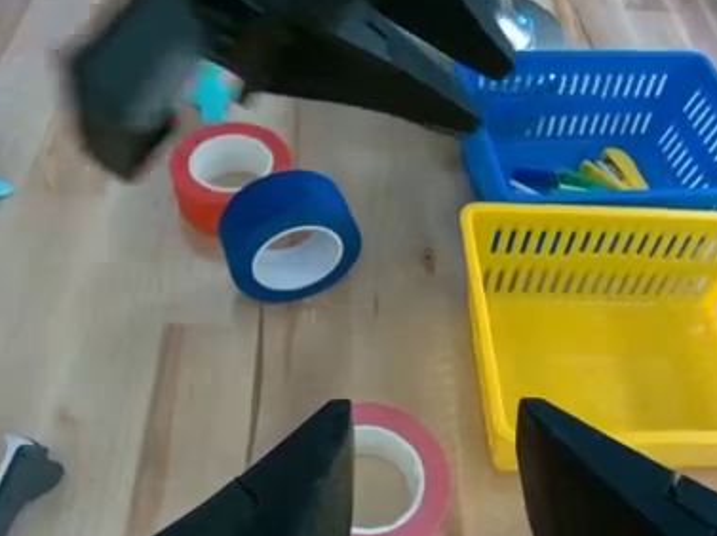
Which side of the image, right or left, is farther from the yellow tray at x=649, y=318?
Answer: left
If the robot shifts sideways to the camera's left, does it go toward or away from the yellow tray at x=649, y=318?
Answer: away from
